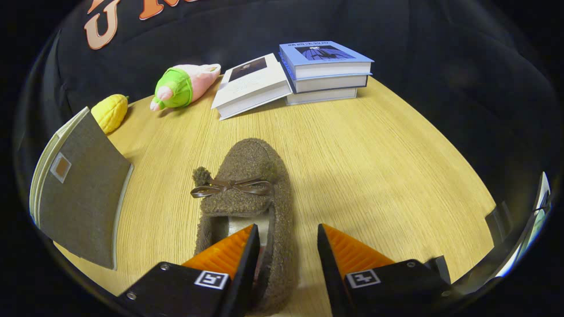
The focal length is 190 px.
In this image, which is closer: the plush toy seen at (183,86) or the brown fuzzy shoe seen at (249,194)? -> the brown fuzzy shoe
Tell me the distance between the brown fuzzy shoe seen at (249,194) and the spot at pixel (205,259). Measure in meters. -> 0.07 m
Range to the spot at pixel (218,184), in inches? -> 6 in
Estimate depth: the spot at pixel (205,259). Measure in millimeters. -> 91 mm
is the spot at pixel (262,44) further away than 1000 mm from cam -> no
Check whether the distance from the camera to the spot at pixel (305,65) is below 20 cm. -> no
